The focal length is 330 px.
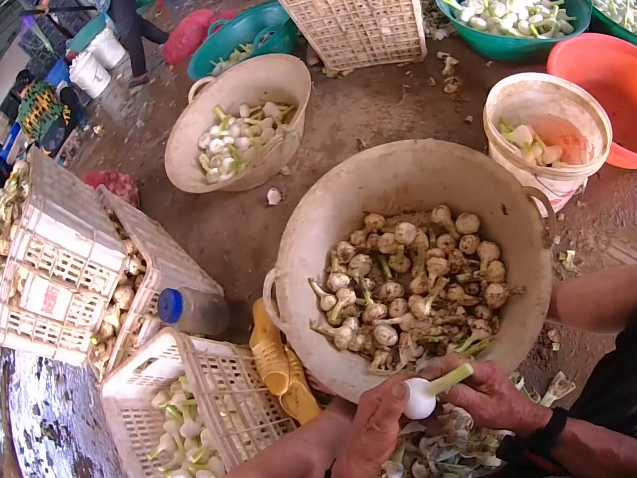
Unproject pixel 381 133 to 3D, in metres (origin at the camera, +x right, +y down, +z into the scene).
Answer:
(0.178, -0.310, 0.916)

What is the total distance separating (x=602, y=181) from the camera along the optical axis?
603mm

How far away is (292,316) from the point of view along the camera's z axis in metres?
0.625

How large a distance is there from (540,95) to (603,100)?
1.263ft

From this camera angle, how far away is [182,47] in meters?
1.782

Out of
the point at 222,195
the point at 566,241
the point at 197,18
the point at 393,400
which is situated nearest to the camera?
the point at 393,400

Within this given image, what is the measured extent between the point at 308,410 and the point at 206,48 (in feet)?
5.018

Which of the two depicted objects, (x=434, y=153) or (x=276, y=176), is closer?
(x=434, y=153)

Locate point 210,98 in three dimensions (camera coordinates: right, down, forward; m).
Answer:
(-0.430, -0.518, 1.113)

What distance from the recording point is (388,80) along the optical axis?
0.982 m

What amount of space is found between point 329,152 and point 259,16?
100.0 cm

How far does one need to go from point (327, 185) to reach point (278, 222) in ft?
0.919

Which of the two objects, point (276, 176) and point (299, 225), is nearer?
point (299, 225)

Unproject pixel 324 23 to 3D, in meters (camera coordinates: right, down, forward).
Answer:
(-0.017, -0.627, 0.811)

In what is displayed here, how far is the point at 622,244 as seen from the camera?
0.535m

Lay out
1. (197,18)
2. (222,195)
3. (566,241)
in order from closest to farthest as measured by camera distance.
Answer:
(566,241) < (222,195) < (197,18)

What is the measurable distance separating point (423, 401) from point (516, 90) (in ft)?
2.129

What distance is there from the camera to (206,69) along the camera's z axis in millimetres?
1368

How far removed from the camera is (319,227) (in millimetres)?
733

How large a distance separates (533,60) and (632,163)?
1.754ft

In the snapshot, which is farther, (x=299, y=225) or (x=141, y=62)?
(x=141, y=62)

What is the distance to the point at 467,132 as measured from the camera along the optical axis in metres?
0.834

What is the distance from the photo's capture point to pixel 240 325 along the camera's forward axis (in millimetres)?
877
